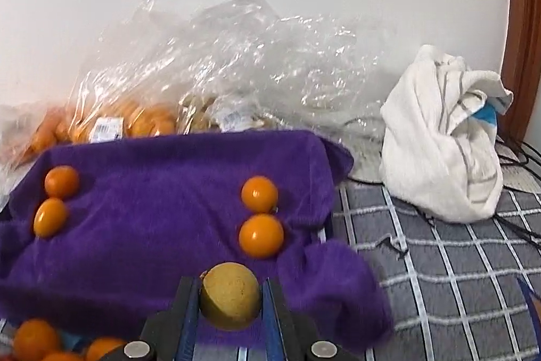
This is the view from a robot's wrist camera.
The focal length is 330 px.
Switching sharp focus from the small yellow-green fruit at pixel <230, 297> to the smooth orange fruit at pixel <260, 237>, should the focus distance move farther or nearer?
farther

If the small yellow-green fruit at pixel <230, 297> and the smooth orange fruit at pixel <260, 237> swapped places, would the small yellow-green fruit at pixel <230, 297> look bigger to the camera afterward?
no

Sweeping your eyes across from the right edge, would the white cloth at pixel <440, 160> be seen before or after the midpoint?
before

